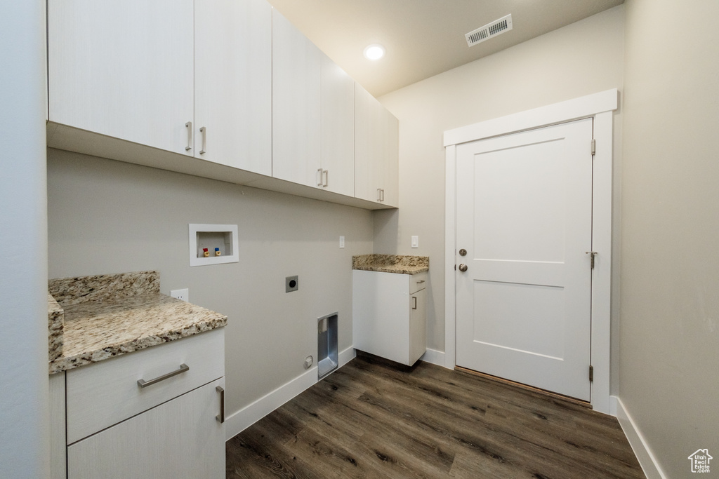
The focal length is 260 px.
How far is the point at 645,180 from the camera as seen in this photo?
4.52 ft

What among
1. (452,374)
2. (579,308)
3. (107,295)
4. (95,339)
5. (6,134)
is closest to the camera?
(6,134)

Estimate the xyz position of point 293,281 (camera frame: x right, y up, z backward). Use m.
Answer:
(-0.48, -0.31, -1.92)

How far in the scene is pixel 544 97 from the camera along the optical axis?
196cm

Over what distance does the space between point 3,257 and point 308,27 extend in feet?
6.86

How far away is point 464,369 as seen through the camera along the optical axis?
227 cm

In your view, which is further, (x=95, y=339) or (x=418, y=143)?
(x=418, y=143)

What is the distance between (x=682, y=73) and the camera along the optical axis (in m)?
1.06

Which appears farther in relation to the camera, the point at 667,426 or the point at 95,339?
the point at 667,426

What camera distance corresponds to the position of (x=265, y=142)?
1344 mm

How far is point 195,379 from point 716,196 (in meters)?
1.85

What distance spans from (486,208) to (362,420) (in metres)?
1.82

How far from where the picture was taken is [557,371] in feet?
6.27

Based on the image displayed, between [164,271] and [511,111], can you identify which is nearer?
[164,271]

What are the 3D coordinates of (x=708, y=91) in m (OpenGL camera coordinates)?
(1.22, 0.52, -0.91)

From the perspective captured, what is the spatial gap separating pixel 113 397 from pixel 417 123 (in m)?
2.70

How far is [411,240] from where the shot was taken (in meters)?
2.57

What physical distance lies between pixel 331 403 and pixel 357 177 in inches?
64.9

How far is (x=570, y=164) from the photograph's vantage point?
1.86 m

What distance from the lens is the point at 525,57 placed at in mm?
2037

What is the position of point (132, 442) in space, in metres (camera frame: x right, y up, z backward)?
(-0.67, -0.60, -0.77)

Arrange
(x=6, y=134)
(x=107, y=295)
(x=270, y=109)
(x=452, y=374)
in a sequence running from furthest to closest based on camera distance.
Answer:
(x=452, y=374) → (x=270, y=109) → (x=107, y=295) → (x=6, y=134)

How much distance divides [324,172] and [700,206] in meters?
1.67
